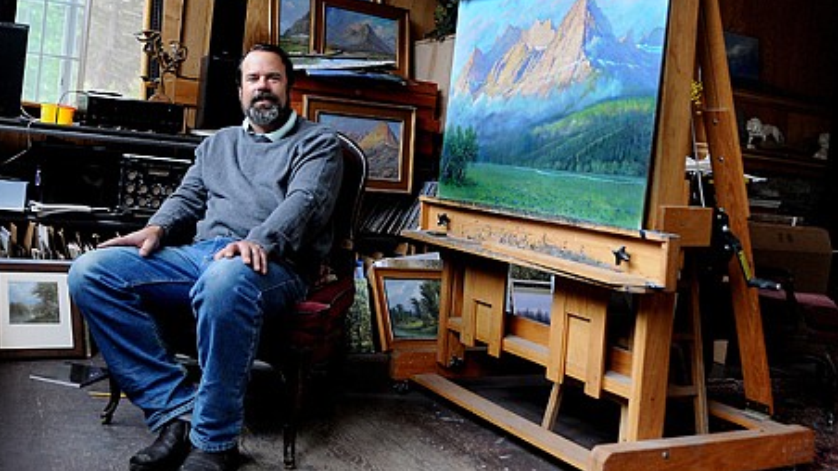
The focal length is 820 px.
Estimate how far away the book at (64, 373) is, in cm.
287.1
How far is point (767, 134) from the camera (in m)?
6.023
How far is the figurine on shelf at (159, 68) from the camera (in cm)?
400.8
